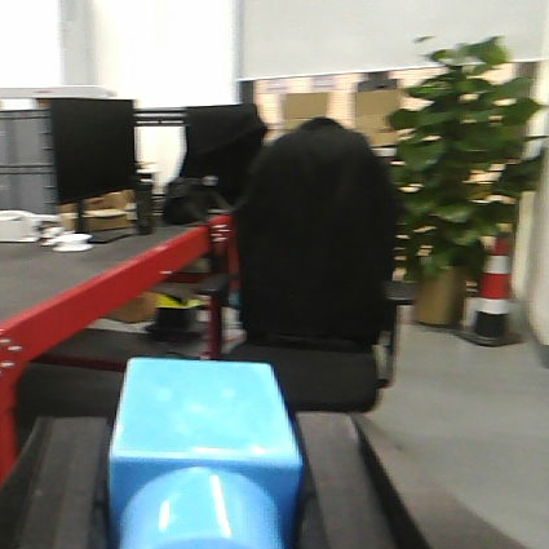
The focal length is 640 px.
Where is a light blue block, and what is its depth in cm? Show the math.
Position in the image: (202, 478)
Endpoints: (107, 488), (301, 488)
Apparent size = 301 - 107 = 194 px
True size ~ 2.9 cm
Depth = focal length * true size / apparent size = 640 * 2.9 / 194 = 9.6 cm
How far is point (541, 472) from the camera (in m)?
2.06
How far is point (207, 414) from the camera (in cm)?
10.4
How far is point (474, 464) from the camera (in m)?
2.12
